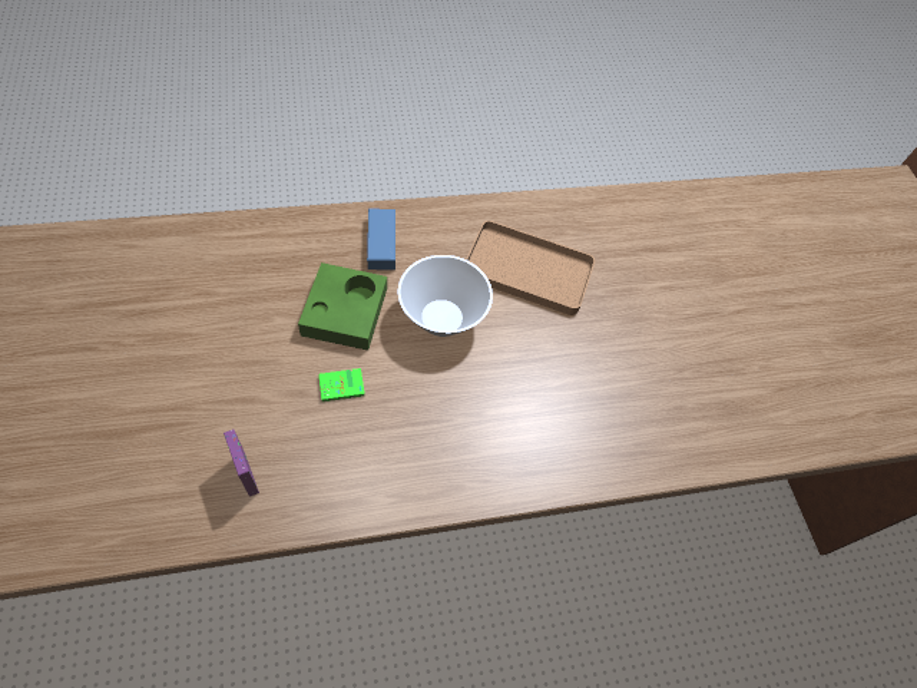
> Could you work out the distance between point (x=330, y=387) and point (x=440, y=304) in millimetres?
221
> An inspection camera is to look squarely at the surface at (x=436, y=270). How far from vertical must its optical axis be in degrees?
63
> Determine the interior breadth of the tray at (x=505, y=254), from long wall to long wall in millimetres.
112
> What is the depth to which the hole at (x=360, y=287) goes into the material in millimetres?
33
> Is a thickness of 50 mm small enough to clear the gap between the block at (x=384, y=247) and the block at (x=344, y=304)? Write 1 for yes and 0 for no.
0
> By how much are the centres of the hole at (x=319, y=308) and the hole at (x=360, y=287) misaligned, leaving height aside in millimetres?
70
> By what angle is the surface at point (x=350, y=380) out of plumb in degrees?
90
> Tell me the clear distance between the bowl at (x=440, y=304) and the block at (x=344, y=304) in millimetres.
39
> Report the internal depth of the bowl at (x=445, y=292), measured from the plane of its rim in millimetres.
66
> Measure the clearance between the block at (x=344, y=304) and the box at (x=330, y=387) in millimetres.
36
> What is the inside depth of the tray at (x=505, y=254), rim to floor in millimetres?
17
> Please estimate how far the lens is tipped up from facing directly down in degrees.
31
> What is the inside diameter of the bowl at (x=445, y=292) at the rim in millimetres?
132
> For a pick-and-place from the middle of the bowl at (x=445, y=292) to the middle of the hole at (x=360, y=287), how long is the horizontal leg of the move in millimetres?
131
